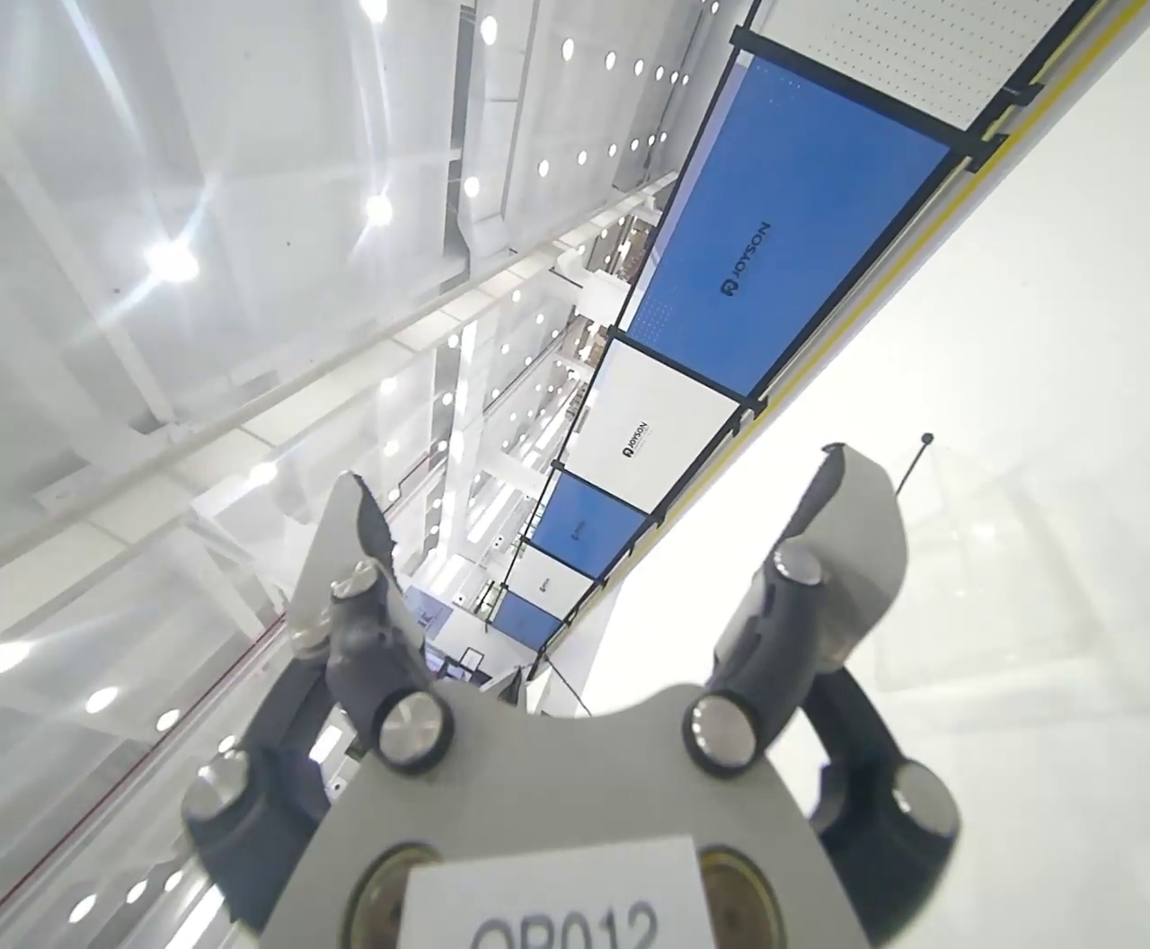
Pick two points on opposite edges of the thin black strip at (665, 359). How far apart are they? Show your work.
True span: about 103.1 cm
Opposite edges: (608, 329), (751, 405)
Span in the image = sqrt((751 - 608)^2 + (405 - 329)^2) = 162 px
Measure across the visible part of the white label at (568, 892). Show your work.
True span: about 3.1 cm
Opposite edges: (406, 892), (703, 892)
Span in the image = 703 - 406 = 297 px
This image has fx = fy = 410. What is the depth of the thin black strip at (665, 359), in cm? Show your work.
Depth = focal length * true span / span in the image = 410 * 103.1 / 162 = 260.9 cm
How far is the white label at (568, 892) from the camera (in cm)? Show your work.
Depth = focal length * true span / span in the image = 410 * 3.1 / 297 = 4.3 cm
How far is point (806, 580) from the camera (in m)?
0.069
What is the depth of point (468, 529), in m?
6.056
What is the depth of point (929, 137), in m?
1.612
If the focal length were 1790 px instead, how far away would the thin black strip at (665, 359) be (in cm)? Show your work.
Depth = focal length * true span / span in the image = 1790 * 103.1 / 162 = 1139.2 cm
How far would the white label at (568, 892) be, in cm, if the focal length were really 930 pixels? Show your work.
Depth = focal length * true span / span in the image = 930 * 3.1 / 297 = 9.7 cm
